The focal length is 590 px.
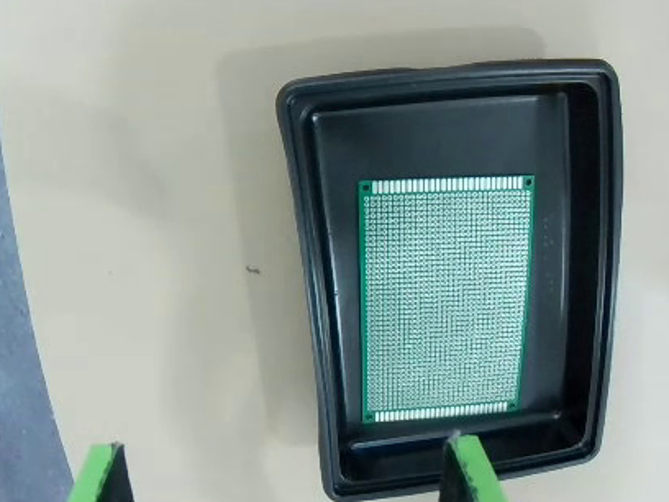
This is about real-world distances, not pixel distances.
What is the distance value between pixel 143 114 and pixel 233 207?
0.056 m

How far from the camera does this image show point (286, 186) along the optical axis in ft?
0.824

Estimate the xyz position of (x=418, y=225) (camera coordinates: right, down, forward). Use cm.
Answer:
(3.7, -1.1, 25.8)

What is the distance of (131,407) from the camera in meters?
0.277

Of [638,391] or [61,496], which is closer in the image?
[638,391]

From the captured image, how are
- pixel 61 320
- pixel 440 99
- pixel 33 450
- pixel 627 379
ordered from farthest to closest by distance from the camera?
pixel 33 450
pixel 627 379
pixel 61 320
pixel 440 99

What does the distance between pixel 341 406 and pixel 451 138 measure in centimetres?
13.0

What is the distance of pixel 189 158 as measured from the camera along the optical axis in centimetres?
24.5

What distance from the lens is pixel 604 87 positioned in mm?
218

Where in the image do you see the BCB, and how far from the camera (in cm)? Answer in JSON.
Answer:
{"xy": [448, 299], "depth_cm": 26.8}

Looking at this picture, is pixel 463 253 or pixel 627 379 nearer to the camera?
pixel 463 253

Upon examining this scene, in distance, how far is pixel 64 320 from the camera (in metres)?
0.263

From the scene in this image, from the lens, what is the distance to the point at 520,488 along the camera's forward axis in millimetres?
306

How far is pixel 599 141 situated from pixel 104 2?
0.215 m

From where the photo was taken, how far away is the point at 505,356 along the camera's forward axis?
0.279 m

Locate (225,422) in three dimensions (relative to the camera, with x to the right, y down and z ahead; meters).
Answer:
(-0.054, 0.086, 0.283)

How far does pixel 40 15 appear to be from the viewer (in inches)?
8.72

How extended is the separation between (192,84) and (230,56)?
2.0cm
